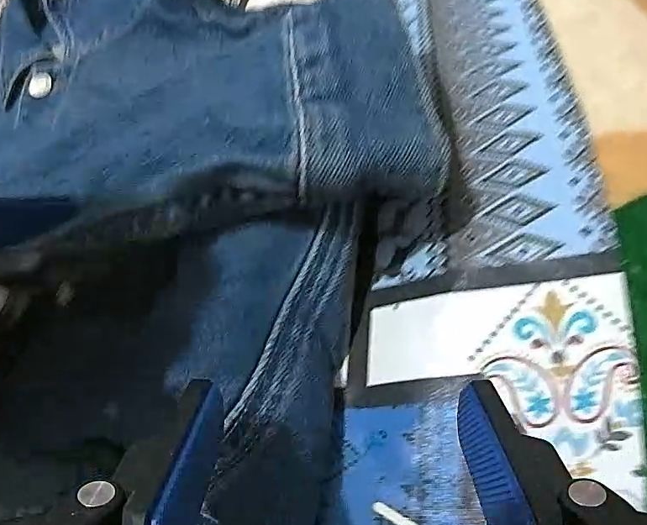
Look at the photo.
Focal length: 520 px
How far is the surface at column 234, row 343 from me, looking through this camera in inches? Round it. 6 in
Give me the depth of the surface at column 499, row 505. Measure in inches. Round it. 3 in
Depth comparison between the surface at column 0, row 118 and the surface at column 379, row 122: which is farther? the surface at column 0, row 118
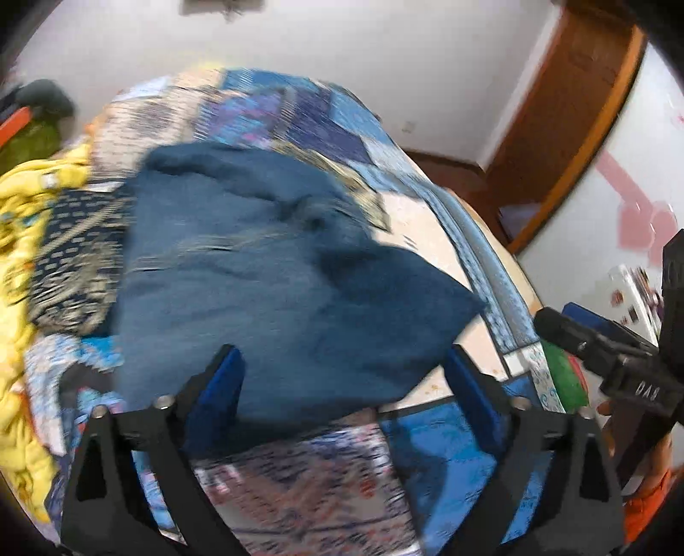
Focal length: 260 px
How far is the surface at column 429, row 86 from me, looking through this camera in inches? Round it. 51 in
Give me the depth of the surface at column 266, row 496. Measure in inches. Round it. 5 in
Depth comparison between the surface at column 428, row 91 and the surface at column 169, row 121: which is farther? the surface at column 428, row 91
